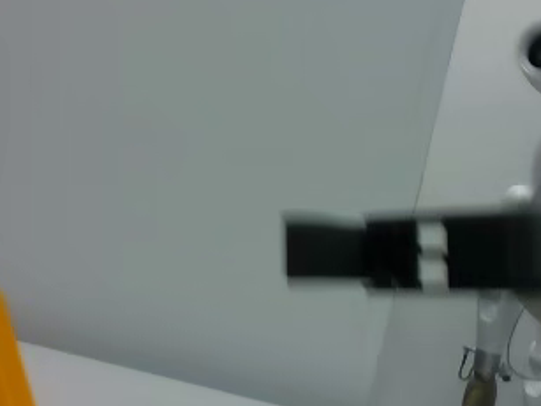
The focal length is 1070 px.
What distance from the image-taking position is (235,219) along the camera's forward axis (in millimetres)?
811

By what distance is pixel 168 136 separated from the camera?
81.0cm

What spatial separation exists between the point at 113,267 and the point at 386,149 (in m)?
0.23

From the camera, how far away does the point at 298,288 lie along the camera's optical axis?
2.660ft

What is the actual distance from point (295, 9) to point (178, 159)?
0.463 ft

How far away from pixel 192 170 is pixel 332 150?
0.11m

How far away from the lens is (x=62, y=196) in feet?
2.71

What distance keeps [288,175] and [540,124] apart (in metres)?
1.82

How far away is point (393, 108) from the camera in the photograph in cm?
78.8

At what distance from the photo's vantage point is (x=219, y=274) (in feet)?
2.68

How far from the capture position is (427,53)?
0.78 meters

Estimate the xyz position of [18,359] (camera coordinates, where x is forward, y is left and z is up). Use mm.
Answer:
(468, 111, -69)

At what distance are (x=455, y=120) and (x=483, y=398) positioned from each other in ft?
2.11

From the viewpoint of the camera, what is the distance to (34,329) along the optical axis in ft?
2.76

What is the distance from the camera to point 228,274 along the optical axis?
81.7cm

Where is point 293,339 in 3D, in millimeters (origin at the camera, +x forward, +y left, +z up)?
(816, -17, -104)

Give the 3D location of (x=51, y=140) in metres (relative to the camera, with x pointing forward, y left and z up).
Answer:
(0.822, 0.168, 0.048)

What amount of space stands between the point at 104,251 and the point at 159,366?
99 mm
